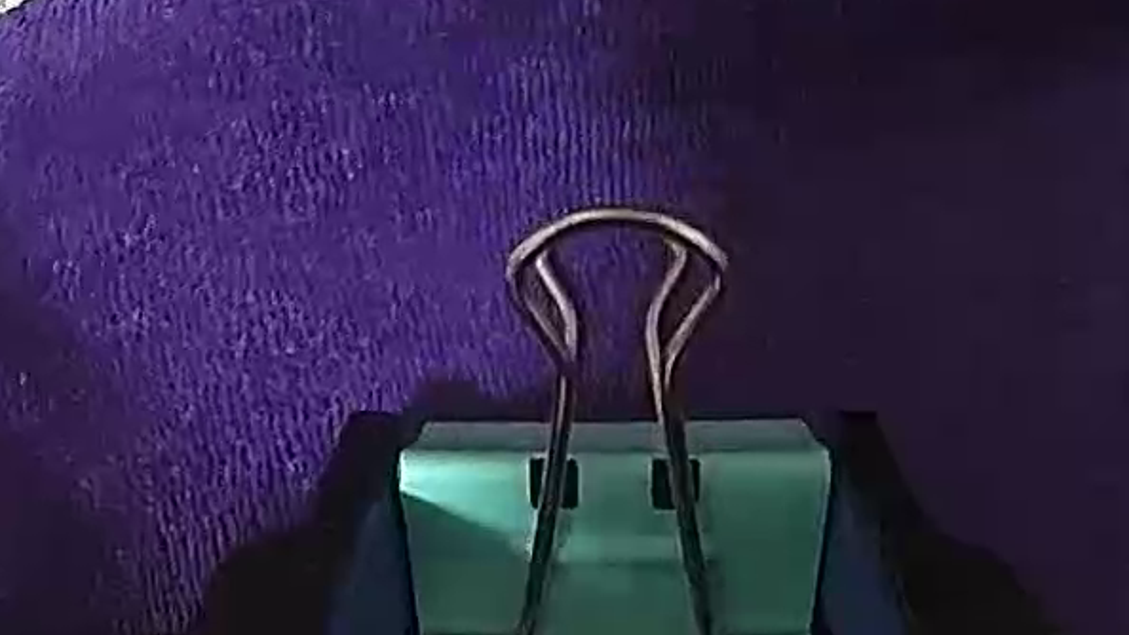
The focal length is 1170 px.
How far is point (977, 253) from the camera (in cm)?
13.8
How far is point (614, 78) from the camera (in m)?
0.131
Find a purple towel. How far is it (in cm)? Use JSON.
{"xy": [1122, 137], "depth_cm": 14.5}
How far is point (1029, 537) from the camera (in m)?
0.121
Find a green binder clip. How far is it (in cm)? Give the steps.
Location: (668, 550)
Edges: (409, 443), (822, 443)
Span in the image = 822 − 409 = 413 px
Actual span ≈ 3.9 cm
Depth = focal length × actual span ÷ span in the image = 1170 × 3.9 ÷ 413 = 11.0 cm
